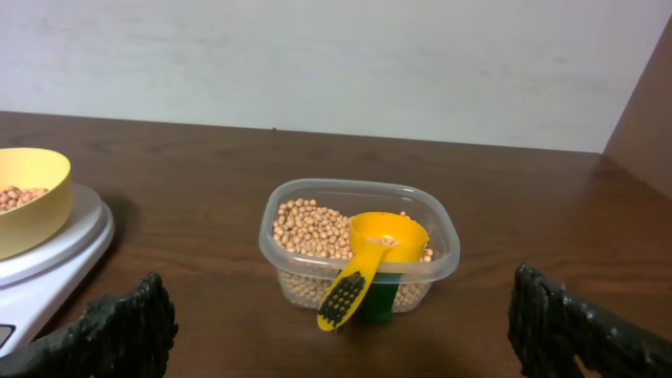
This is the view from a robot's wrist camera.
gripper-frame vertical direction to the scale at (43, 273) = down
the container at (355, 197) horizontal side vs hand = right
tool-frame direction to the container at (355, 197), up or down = down
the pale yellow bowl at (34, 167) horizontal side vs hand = left
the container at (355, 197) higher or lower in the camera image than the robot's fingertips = higher
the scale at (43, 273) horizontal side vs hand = left
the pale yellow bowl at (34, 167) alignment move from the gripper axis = left 274 mm / down 41 mm
